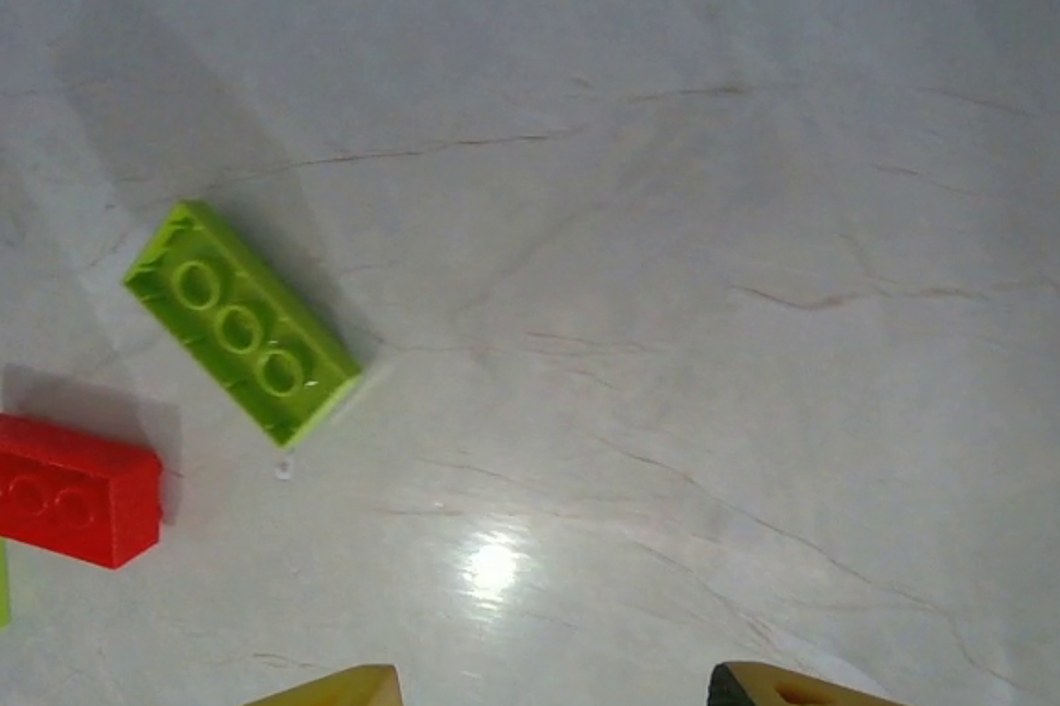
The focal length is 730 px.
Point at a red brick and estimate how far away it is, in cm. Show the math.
Position in the image: (56, 489)
Endpoints: (42, 549), (74, 427)
Apparent span = √((74 - 42)² + (549 - 427)²) = 126 px
Real span ≈ 3.8 cm
Distance = focal length × real span / apparent span = 730 × 3.8 / 126 = 22.0 cm
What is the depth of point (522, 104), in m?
0.17
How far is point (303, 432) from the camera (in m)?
0.20
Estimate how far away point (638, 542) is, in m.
0.20
